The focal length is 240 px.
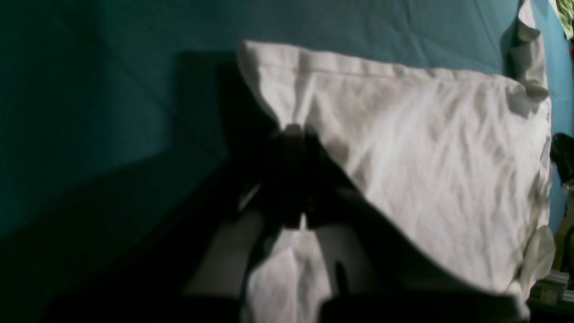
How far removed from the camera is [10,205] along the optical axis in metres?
0.074
